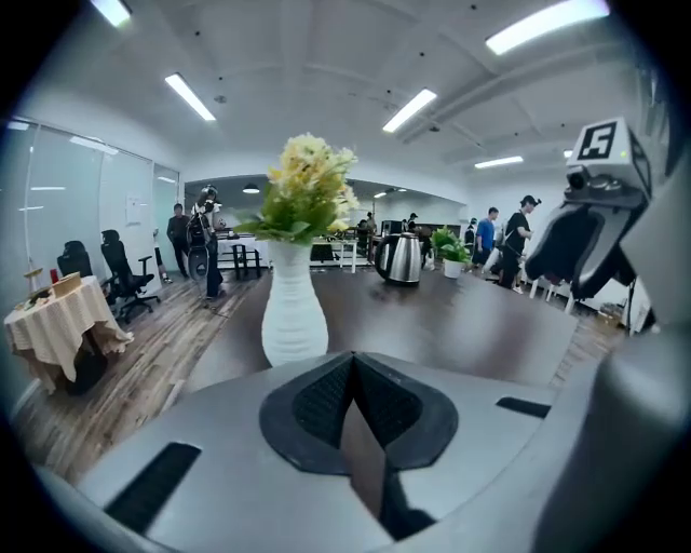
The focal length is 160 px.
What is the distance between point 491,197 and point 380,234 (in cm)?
349.9

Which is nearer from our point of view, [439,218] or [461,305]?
[461,305]

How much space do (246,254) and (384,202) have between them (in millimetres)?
4072

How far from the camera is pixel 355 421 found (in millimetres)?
152

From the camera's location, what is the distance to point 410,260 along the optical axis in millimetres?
634

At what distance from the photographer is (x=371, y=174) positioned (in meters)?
3.362

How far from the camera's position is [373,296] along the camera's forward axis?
0.529 m

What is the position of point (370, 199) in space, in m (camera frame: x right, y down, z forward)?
(0.638, -2.283, 4.678)

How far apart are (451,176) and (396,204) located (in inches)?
73.76

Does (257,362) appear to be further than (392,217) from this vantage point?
No

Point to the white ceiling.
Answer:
(325,53)

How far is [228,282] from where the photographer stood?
253.7 cm

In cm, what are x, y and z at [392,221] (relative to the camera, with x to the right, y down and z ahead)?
(105.7, -130.2, 387.8)

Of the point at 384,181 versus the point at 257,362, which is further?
the point at 384,181

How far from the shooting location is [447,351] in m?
0.271

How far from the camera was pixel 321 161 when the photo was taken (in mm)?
143

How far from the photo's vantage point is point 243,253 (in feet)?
9.234

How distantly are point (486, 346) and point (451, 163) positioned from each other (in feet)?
17.515
